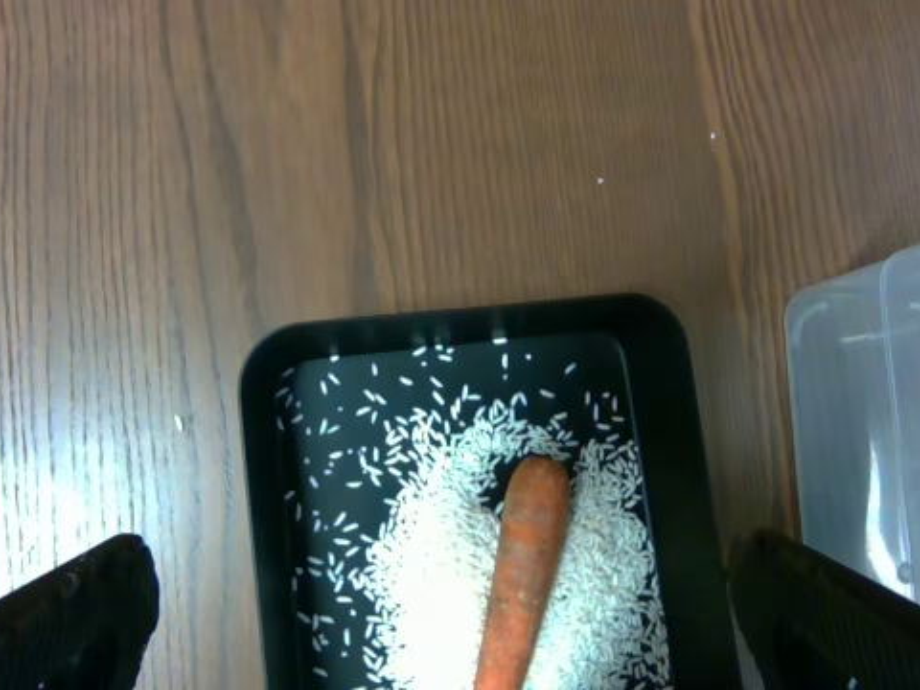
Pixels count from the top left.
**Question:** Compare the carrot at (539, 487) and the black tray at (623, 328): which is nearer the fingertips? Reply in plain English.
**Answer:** Of the carrot and the black tray, the one with less distance to the fingertips is the carrot.

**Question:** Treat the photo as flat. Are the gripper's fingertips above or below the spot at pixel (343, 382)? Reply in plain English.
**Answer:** In the photo, the gripper's fingertips are below the spot at pixel (343, 382).

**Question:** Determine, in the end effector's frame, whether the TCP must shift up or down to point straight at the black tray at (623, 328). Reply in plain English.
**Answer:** For pointing at the black tray at (623, 328), the required vertical shift in the gripper's frame is down.

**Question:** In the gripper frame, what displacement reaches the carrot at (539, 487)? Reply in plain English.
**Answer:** The fingertips will meet the carrot at (539, 487) after a gripper-frame move of 4.3 cm right, 9.8 cm down and 14.0 cm forward.

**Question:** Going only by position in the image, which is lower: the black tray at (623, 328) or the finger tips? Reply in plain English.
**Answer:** The finger tips are lower in the image.

